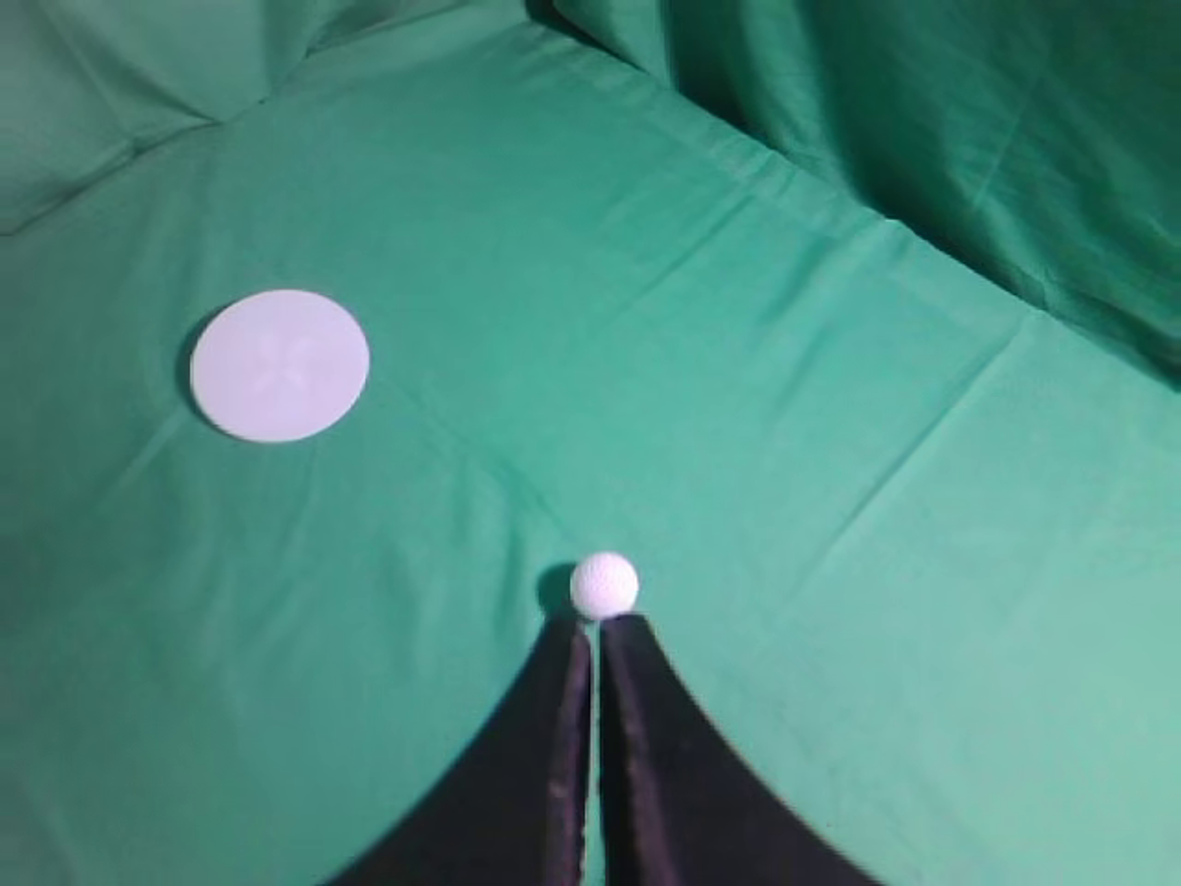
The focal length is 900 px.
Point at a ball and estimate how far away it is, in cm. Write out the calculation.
Position in the image: (604, 584)
Opposite edges: (571, 596), (636, 574)
Size in pixels = sqrt((636 - 571)^2 + (596 - 574)^2) = 69 px
Actual size: about 4.0 cm
Depth = focal length * actual size / size in pixels = 900 * 4.0 / 69 = 52.2 cm
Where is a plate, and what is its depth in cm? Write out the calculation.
Position in the image: (283, 362)
Opposite edges: (190, 366), (369, 366)
Size in pixels = 369 - 190 = 179 px
Actual size: about 12.6 cm
Depth = focal length * actual size / size in pixels = 900 * 12.6 / 179 = 63.4 cm
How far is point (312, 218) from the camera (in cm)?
73.8
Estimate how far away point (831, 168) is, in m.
0.751
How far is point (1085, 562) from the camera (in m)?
0.567
